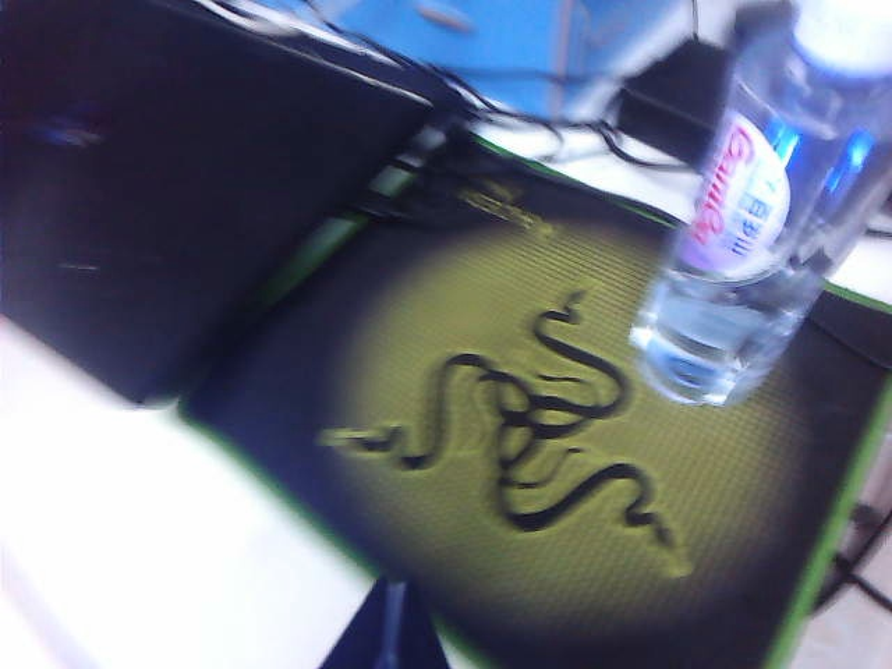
[INFO] the bottle located at (739, 237) L/R of the jaws: Right.
[INFO] approach-axis distance from the jaw tips to the bottle located at (739, 237): 0.13 m.
